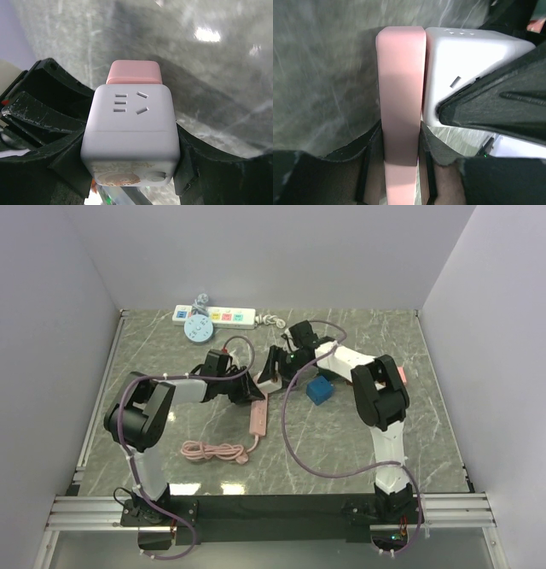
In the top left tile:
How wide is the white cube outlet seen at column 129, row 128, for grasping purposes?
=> Roughly 53 mm.
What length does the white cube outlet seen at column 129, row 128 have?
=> Roughly 94 mm.
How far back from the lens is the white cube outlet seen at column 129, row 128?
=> Roughly 95 mm.
